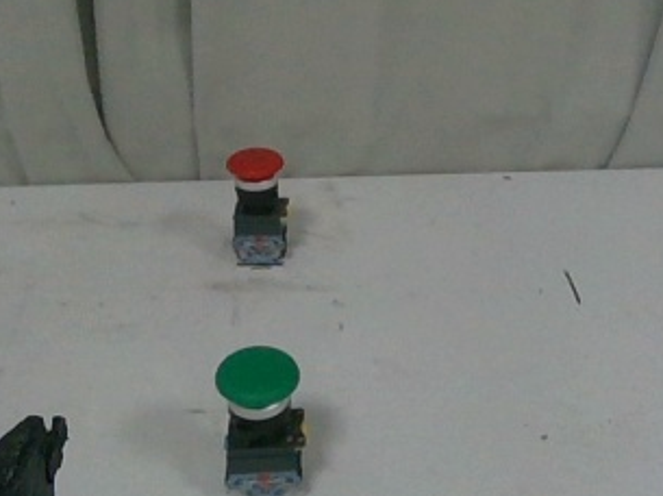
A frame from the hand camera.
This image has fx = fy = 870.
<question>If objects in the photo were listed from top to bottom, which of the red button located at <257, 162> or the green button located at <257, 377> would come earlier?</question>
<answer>the red button</answer>
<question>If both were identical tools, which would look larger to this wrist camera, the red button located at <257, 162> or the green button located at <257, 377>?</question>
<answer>the green button</answer>
